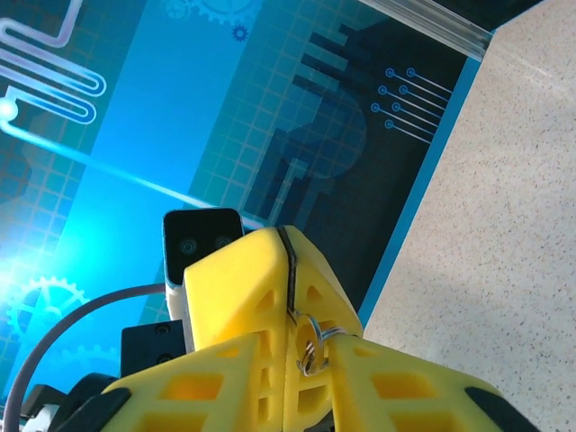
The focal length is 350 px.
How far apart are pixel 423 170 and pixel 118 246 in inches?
24.43

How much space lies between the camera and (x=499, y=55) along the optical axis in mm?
581

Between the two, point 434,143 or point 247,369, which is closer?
point 247,369

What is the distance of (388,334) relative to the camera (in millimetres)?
579

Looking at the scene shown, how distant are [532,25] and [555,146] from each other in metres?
0.256

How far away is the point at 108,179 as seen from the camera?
0.663m

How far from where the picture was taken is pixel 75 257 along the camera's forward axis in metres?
0.671

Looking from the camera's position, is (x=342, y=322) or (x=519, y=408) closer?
(x=342, y=322)

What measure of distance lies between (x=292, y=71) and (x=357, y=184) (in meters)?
0.254

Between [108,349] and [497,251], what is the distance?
70.6 centimetres

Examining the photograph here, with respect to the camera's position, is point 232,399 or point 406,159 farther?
point 406,159

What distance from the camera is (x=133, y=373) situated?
0.456 feet

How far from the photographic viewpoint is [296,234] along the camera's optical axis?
0.102m

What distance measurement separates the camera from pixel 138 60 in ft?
2.118

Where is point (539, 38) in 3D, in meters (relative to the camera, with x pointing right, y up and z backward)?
(0.358, 0.260, -0.499)

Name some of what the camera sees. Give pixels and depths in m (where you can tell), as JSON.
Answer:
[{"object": "key", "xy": [290, 274], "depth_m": 0.094}, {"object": "wire ring", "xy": [310, 349]}]

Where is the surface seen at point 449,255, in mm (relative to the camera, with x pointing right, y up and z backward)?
(231, -51, -505)

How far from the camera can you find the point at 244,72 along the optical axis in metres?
0.670
